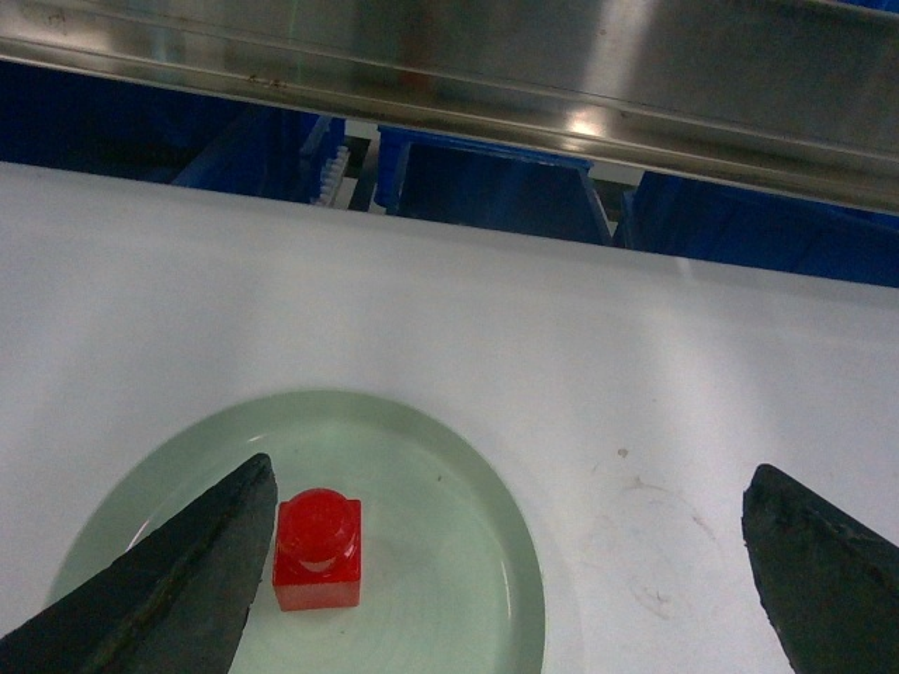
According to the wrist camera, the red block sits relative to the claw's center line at 0.08m down.
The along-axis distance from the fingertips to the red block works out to 0.05m.
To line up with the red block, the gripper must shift left.
